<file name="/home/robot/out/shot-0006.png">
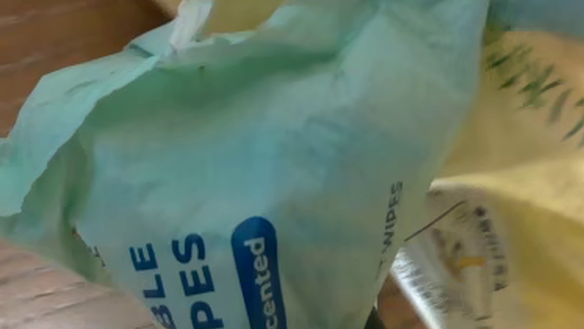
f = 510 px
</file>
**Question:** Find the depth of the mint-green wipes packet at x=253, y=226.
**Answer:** 67 mm.

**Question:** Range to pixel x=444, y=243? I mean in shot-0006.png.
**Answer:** About 141 mm from the camera.

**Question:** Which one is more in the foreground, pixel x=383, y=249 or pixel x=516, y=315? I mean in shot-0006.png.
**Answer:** Going with pixel x=383, y=249.

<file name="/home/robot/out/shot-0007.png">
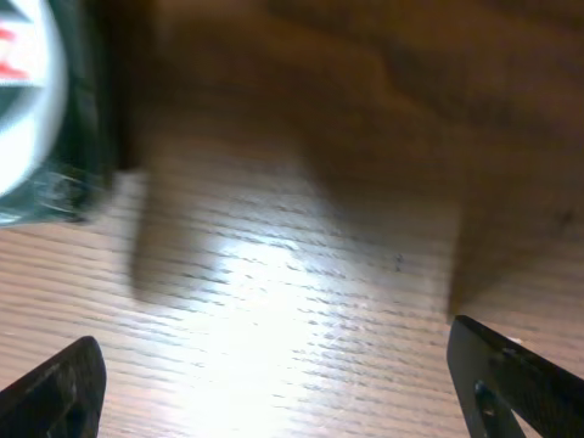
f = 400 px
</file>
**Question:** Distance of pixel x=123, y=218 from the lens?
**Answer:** Roughly 97 mm.

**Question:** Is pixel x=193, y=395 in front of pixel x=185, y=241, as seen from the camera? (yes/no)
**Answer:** No.

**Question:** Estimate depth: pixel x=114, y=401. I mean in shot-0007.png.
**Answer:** Pixel x=114, y=401 sits about 123 mm away.

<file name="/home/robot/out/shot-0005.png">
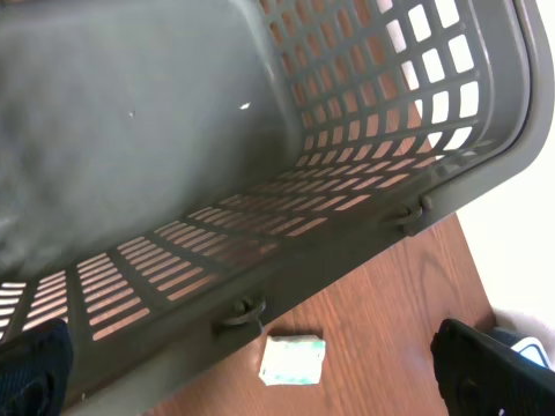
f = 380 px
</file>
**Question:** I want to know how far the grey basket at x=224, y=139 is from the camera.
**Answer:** It's 420 mm away.

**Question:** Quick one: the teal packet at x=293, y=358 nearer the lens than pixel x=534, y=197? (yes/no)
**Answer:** Yes.

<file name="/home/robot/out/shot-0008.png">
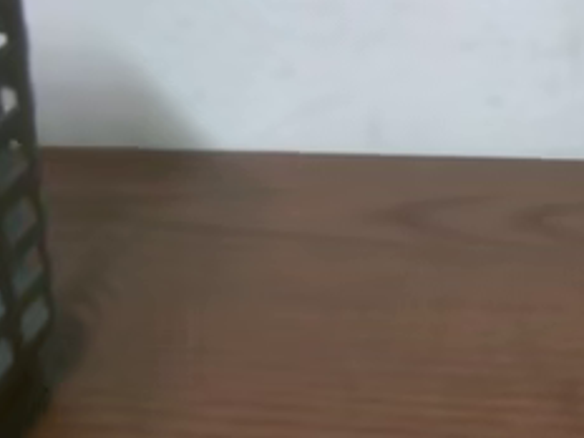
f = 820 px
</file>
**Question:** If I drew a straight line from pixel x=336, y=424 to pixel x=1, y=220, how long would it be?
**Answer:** Somewhere around 156 mm.

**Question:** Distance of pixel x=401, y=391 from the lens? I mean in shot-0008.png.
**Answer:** 377 mm or so.

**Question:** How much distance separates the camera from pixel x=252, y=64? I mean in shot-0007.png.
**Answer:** Somewhere near 82 mm.

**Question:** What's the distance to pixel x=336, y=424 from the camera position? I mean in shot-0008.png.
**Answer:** Somewhere near 362 mm.

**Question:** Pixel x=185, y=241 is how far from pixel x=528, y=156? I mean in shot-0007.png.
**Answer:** Roughly 81 mm in a straight line.

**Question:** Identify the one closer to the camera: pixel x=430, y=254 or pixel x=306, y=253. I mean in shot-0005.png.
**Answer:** Pixel x=306, y=253 is closest.

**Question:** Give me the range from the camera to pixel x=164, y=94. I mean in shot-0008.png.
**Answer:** 625 mm, roughly.

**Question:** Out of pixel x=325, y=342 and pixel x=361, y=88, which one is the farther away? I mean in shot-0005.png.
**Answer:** Looks like pixel x=325, y=342.

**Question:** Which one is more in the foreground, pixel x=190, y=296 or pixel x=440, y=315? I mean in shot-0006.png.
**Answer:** Pixel x=190, y=296 is closer.

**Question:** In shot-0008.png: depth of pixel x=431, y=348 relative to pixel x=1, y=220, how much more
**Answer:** Looks like 76 mm.

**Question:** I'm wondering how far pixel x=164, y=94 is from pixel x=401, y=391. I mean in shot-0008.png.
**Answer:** Best guess: 330 mm.

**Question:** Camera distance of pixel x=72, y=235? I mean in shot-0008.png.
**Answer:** Looks like 536 mm.

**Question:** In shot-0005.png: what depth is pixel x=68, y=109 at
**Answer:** Pixel x=68, y=109 sits about 341 mm away.

